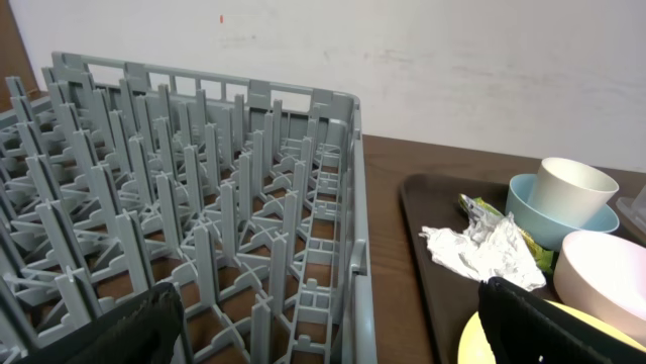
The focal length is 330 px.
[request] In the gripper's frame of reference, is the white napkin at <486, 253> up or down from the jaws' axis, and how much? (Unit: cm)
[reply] down 14.1
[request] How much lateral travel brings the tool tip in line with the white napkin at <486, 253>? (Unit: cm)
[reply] right 16.4
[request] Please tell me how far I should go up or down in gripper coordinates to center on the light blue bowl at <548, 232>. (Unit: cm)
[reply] down 13.9
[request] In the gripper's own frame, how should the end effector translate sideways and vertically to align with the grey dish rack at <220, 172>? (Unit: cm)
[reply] left 12.8, then down 9.2
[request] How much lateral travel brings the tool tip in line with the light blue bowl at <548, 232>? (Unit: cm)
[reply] right 25.0
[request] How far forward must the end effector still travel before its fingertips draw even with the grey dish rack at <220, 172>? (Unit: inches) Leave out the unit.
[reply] 11.5
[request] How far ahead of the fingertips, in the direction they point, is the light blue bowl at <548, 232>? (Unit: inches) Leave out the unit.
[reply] 9.2
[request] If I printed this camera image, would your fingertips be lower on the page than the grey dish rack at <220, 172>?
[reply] yes
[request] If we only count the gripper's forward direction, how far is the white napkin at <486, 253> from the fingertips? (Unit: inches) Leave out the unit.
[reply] 7.8
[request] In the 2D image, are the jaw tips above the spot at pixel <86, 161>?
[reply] no
